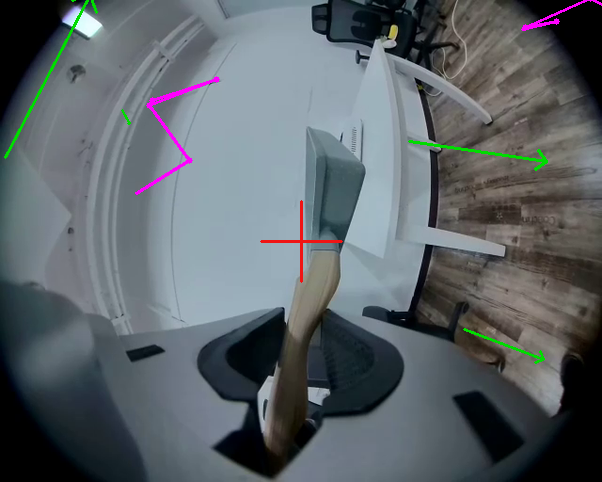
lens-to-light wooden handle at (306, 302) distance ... 100mm
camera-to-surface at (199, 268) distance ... 1043mm
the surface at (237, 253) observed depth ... 1002mm
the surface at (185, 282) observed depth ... 1071mm
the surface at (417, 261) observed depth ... 948mm
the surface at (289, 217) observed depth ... 952mm
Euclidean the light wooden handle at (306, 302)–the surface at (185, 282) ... 1490mm
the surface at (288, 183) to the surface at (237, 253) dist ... 629mm
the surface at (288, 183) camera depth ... 931mm
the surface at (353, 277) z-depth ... 984mm
